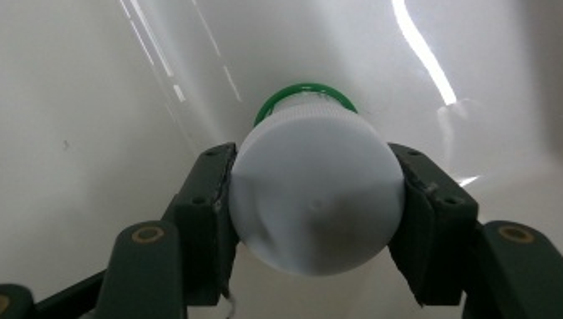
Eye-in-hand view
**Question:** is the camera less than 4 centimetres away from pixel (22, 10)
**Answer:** no

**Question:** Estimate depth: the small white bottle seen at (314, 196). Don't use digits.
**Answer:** eight centimetres

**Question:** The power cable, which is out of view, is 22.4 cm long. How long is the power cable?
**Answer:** The power cable is 22.4 cm long.

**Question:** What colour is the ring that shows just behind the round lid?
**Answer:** Green

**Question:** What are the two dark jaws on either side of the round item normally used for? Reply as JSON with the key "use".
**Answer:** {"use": "gripping and holding objects"}

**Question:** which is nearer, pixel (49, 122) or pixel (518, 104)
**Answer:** pixel (49, 122)

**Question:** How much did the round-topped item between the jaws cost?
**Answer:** Can't tell from the photo

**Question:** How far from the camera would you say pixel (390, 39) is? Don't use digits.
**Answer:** thirteen centimetres

